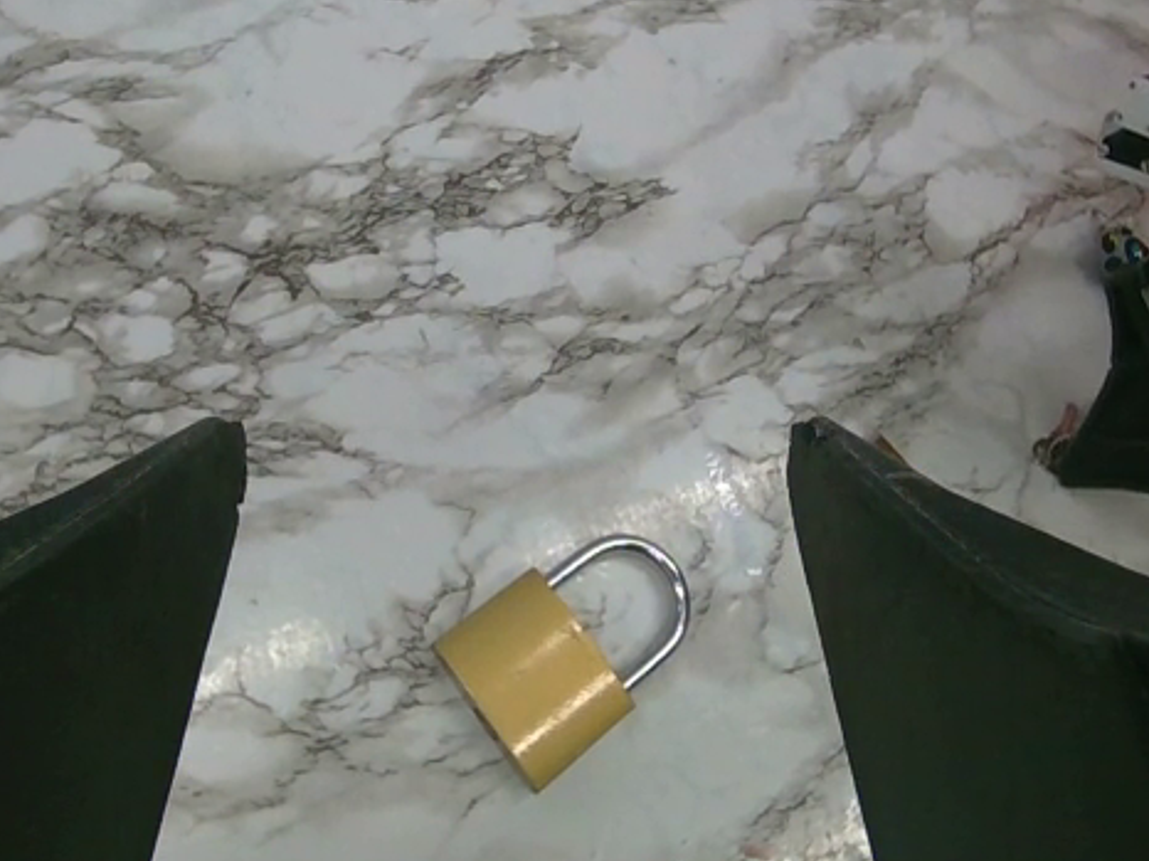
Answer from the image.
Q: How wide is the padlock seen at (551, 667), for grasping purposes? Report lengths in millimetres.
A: 65 mm
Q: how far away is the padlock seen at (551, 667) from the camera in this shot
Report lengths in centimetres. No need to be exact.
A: 36 cm
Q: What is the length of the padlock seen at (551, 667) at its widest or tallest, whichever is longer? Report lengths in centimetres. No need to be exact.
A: 10 cm
